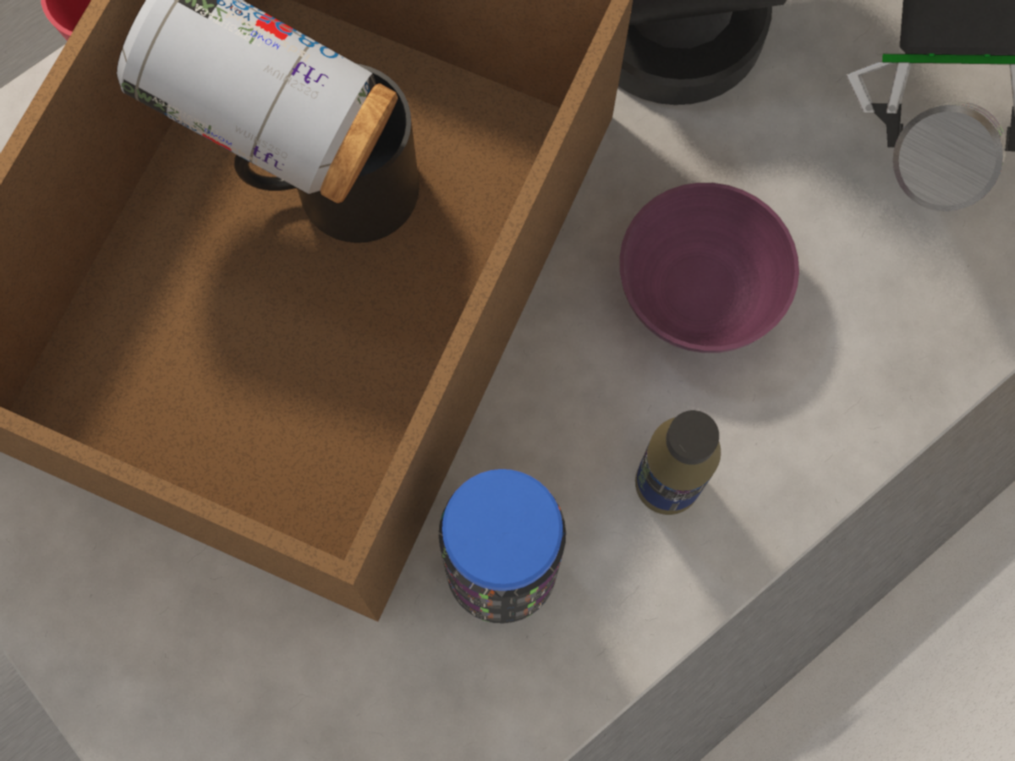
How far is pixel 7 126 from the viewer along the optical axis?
102.0cm

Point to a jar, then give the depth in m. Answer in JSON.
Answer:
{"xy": [502, 544], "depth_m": 0.784}

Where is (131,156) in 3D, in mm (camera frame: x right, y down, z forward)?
(-261, -156, 978)

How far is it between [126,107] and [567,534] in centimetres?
41.0

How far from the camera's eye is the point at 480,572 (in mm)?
780

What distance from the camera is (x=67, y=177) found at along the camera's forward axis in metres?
0.899

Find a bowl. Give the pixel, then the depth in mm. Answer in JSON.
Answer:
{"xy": [709, 267], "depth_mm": 989}

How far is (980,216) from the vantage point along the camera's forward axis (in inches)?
39.62

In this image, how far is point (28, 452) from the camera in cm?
86.2

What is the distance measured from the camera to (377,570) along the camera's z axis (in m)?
0.824

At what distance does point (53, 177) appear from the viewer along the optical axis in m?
0.882

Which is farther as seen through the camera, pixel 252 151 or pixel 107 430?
pixel 107 430

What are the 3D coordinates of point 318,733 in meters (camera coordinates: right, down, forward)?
(-0.121, 0.226, 0.901)

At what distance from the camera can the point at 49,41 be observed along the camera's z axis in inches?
70.65

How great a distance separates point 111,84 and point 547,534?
410 mm

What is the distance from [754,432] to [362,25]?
413 millimetres

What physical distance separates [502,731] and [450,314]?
0.934ft

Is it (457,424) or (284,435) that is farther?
(284,435)

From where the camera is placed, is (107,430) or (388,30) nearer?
(107,430)
